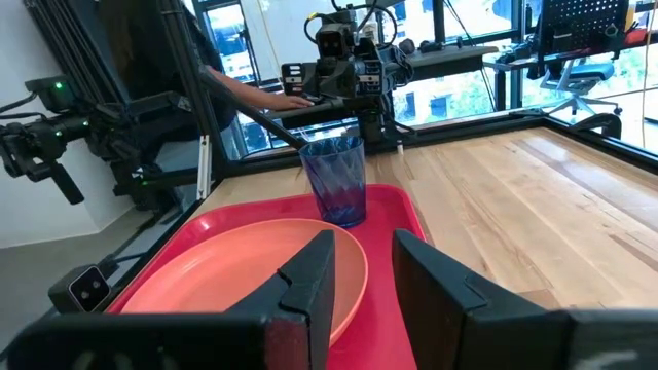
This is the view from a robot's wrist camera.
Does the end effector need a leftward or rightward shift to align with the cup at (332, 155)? Left.
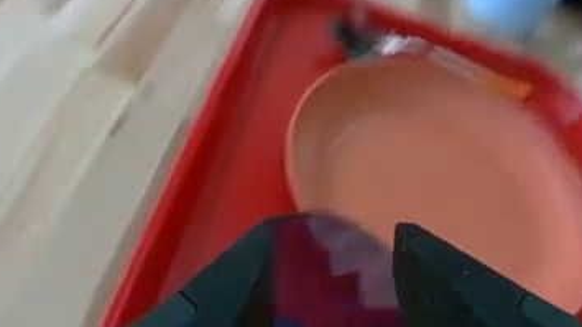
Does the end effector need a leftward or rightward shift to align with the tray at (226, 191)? Left.
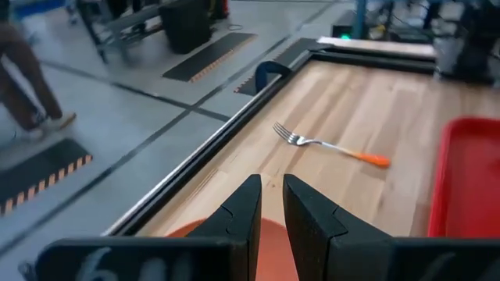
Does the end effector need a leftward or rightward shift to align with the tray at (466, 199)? Right.
